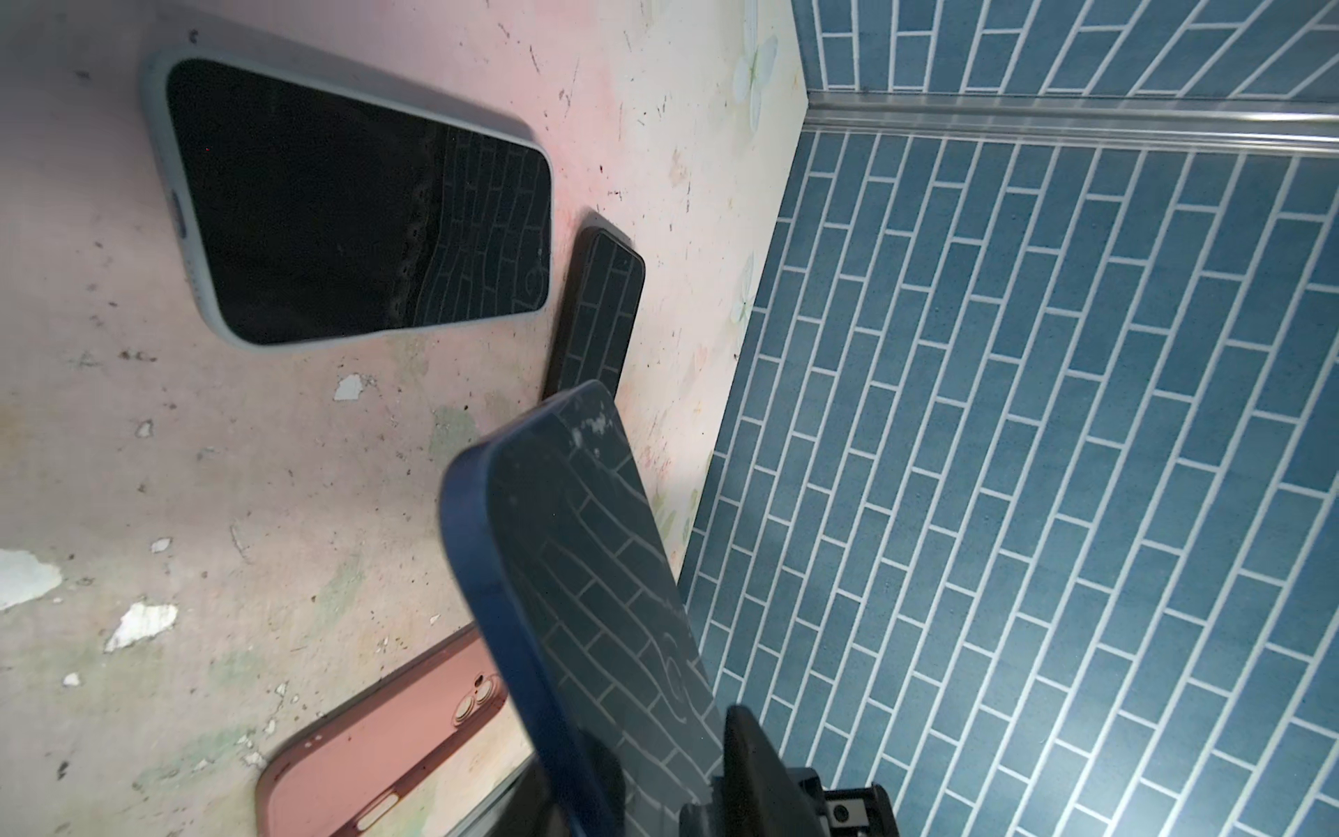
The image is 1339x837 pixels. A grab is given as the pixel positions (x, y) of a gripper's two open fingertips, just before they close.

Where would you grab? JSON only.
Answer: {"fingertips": [[398, 76], [421, 342]]}

